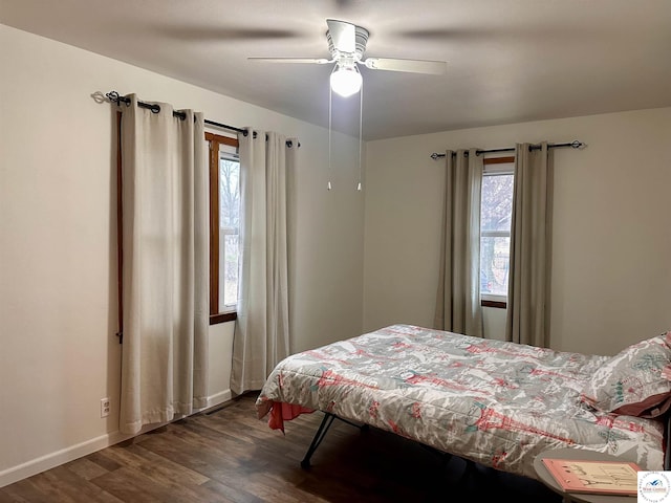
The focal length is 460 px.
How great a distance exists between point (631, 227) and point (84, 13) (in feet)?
14.0

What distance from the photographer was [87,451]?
2857 millimetres

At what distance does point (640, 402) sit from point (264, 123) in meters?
3.35

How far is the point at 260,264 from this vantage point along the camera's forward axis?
3.80 meters

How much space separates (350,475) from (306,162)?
2.89 meters

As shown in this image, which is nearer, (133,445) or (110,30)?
(110,30)

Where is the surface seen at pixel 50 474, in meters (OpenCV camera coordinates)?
(-1.64, 1.29, 2.63)

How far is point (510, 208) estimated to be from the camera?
4.44 m

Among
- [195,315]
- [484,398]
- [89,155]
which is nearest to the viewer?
[484,398]

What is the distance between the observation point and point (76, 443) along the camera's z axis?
9.23 feet

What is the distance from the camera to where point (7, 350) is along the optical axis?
98.3 inches

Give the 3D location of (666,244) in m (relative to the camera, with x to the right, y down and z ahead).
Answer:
(2.76, -0.06, 3.79)

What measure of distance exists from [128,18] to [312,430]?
280cm

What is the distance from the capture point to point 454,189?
4598mm

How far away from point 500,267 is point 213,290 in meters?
2.75

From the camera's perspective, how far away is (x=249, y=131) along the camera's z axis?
3.72 meters

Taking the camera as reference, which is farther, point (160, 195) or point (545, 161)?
point (545, 161)

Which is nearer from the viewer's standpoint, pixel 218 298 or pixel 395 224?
pixel 218 298

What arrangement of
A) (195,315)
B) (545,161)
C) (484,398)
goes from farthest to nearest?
(545,161) → (195,315) → (484,398)

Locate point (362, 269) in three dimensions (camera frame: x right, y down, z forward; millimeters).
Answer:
(317, 218, 5402)

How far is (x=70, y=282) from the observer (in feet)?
9.03

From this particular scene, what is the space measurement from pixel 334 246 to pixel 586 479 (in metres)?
3.72

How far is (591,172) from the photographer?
13.3 ft
